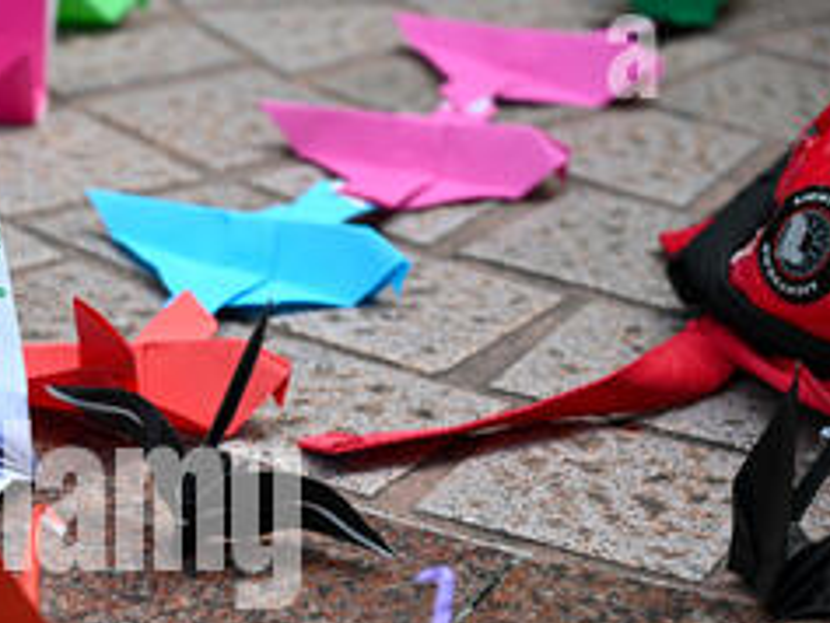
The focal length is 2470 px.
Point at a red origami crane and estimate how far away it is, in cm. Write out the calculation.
Position in the image: (159, 365)
Endpoints: (22, 351), (288, 376)
Size in pixels = sqrt((288 - 22)^2 + (376 - 351)^2) = 267 px
Physical size: about 11.1 cm
Distance = focal length * physical size / size in pixels = 2470 * 11.1 / 267 = 102.7 cm
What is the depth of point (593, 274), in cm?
119.3
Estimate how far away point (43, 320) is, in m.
1.11
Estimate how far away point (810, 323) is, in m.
1.00
